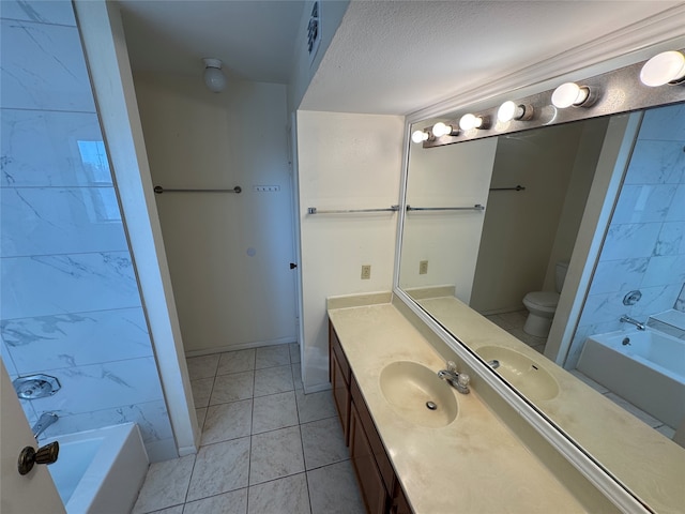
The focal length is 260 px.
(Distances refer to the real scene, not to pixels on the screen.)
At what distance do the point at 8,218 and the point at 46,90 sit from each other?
0.55 meters

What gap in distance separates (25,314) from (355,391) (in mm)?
1597

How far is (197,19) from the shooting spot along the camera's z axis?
120 centimetres

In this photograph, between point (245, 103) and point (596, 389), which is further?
point (245, 103)

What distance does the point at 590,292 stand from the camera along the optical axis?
84 centimetres

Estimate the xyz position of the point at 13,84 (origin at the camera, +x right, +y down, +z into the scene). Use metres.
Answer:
(-1.24, -0.65, 0.99)

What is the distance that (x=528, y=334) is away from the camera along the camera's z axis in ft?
3.37

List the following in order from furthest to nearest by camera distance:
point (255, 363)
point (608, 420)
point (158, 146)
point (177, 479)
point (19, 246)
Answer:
point (255, 363) → point (158, 146) → point (177, 479) → point (19, 246) → point (608, 420)

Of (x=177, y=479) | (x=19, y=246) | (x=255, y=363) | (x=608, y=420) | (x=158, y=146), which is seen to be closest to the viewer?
(x=608, y=420)

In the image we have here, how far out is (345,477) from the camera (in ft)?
5.17

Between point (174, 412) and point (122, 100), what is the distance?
1691mm

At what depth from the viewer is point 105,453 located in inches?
53.0

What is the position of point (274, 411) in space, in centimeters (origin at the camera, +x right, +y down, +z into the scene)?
(-52, 118, 201)

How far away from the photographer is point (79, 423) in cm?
145

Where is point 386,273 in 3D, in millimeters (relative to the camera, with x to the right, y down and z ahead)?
(338, 126, 2004)

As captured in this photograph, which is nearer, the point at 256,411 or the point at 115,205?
the point at 115,205

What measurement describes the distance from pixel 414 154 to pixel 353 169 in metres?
0.40

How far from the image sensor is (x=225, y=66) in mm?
1754

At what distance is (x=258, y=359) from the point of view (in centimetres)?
258

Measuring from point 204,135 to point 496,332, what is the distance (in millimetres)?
2346

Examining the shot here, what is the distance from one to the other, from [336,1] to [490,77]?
2.19 ft

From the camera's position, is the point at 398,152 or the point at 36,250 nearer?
the point at 36,250

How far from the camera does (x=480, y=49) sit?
764mm
